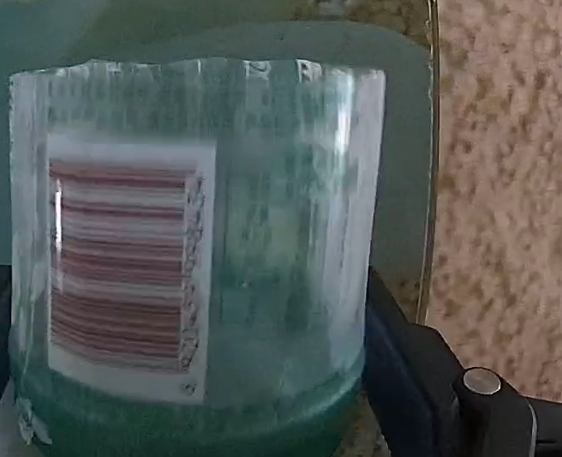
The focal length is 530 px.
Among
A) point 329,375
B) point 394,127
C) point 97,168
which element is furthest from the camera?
point 394,127

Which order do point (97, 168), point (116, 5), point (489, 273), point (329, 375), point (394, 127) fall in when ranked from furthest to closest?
point (489, 273), point (394, 127), point (116, 5), point (329, 375), point (97, 168)

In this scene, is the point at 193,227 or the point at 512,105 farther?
the point at 512,105

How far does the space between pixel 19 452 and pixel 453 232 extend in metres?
0.140

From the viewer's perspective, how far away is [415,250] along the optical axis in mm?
142

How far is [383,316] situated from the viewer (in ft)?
0.323

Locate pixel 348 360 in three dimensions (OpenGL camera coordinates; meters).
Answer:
(0.011, -0.022, -0.084)

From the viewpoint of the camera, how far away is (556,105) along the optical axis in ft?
0.468

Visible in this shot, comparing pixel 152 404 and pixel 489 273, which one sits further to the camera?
pixel 489 273

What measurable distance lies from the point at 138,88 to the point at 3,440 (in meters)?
0.126

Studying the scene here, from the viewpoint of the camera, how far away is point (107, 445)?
0.070 metres

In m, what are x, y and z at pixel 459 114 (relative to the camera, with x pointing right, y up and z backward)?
(0.049, 0.029, -0.134)

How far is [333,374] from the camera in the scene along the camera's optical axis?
0.265 feet

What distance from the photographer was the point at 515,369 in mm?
170

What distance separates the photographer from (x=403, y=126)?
0.131m

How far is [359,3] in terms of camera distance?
118 millimetres

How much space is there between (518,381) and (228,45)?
0.151 meters

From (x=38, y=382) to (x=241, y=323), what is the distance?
33 mm

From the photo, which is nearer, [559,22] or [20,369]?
[20,369]

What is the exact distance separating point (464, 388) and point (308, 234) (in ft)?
0.127

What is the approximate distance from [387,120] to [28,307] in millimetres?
94

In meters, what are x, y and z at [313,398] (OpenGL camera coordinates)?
(0.006, -0.026, -0.078)

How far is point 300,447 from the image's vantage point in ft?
0.259
